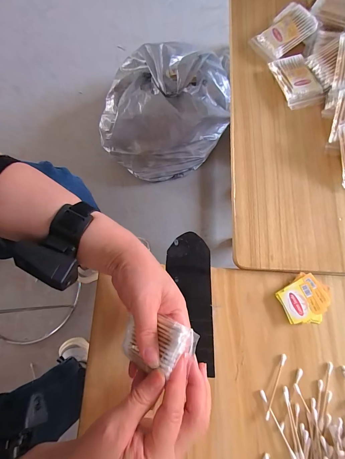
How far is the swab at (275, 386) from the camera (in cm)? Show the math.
Opposite edges: (284, 354), (267, 420)
Physical size: about 8.1 cm
Size in pixels = sqrt((284 - 267)^2 + (420 - 354)^2) = 68 px
Focal length: about 250 px
Distance from the camera = focal length * physical size / size in pixels = 250 * 8.1 / 68 = 29.8 cm
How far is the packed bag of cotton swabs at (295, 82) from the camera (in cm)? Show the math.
Opposite edges: (285, 57), (310, 105)
Physical size: about 8.5 cm
Size in pixels = sqrt((310 - 285)^2 + (105 - 57)^2) = 54 px
Distance from the camera = focal length * physical size / size in pixels = 250 * 8.5 / 54 = 39.4 cm
